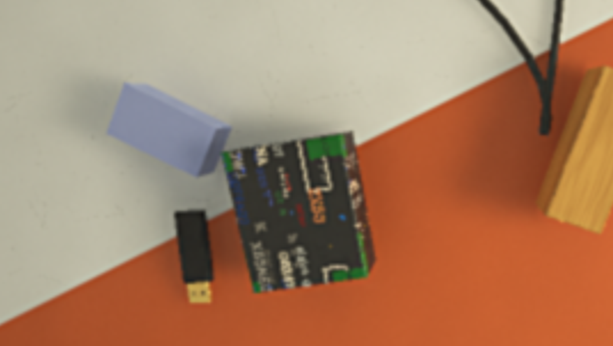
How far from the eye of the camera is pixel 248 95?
34.0cm

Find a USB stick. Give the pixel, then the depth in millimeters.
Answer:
(195, 253), 349 millimeters

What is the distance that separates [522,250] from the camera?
1.028 feet

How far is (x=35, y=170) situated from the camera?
1.230 ft

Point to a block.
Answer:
(598, 147)

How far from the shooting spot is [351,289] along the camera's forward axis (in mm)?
340

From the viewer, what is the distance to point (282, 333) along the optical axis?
0.35 metres

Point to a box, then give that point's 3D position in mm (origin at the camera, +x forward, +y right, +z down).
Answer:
(300, 211), at (301, -1, 21)

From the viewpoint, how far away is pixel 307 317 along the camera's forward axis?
0.35 m

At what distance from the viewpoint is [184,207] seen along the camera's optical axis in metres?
0.36

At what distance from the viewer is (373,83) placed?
323 millimetres

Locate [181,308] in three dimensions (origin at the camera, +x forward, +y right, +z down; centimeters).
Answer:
(36.6, -7.1, 8.2)
